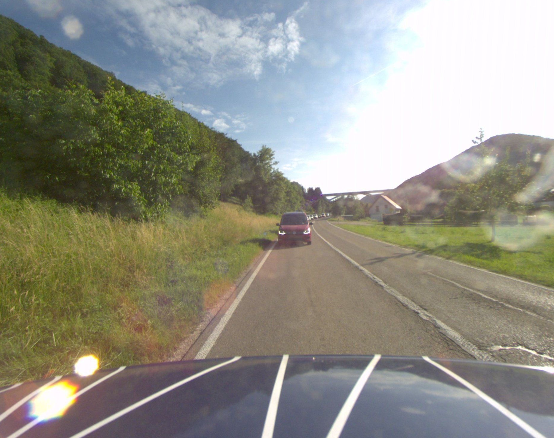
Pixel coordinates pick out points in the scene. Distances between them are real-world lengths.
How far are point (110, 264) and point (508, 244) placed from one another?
1947 centimetres

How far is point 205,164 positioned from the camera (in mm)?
19605

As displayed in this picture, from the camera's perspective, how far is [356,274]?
24.3 ft

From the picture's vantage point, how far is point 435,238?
1857 centimetres

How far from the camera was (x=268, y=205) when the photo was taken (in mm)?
49682

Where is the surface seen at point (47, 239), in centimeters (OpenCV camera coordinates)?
(-505, 46, 618)

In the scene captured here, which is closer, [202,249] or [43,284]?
[43,284]

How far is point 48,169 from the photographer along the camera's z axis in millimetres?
11617

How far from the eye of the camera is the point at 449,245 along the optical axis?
14.6 metres

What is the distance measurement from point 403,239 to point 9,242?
18583mm

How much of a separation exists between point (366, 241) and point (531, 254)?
7156 millimetres

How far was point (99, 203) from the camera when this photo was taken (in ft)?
34.4

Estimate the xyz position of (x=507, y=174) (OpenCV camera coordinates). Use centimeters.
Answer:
(1349, -258, 1539)

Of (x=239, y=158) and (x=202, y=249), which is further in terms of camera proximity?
(x=239, y=158)

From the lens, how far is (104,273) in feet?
18.4

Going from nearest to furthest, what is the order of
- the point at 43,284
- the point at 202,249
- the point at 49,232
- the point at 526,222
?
1. the point at 43,284
2. the point at 49,232
3. the point at 202,249
4. the point at 526,222

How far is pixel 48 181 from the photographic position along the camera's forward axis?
9627 millimetres

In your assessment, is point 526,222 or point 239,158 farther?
point 239,158

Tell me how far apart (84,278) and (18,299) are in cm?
110

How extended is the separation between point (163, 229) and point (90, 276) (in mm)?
7861

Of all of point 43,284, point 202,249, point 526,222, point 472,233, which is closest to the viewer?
point 43,284

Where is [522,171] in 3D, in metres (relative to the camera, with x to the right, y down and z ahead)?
(13.70, -2.65, 14.63)

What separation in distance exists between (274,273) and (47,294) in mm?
5040
